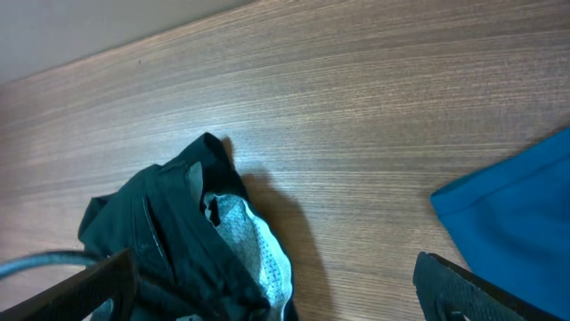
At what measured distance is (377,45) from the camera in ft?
1.005

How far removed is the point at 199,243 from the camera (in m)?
0.273

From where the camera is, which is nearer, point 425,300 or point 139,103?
point 425,300

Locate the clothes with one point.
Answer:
[160,233]

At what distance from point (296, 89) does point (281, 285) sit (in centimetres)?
21.2

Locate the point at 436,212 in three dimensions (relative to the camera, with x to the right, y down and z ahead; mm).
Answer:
(136, 47, 252)

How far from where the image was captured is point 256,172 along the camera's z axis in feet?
1.129

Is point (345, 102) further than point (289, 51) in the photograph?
No

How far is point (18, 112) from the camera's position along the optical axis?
24.28 inches

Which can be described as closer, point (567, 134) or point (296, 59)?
point (567, 134)

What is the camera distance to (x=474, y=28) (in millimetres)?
269

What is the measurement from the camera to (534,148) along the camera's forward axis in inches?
9.13

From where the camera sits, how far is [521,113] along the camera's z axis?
0.244 meters

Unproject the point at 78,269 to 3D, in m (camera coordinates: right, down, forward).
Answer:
(-0.322, 0.174, 0.453)

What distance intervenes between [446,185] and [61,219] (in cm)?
58.3

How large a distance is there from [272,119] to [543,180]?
0.257 m

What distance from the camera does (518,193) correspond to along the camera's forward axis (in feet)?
0.766

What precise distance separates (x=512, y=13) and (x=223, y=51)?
1.052 ft
